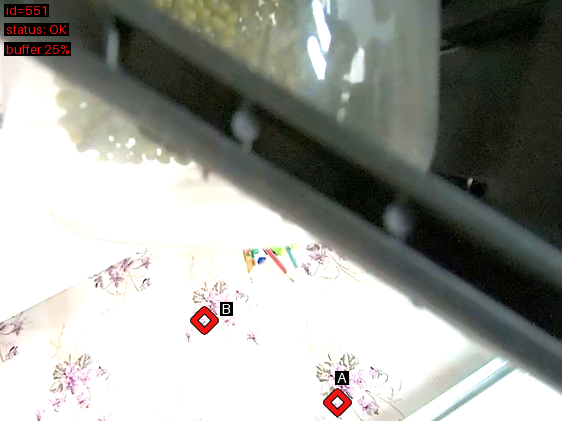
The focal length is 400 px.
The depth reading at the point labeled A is 21 inches.
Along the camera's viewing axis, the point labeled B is 24 inches out.
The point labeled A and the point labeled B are 8 inches apart.
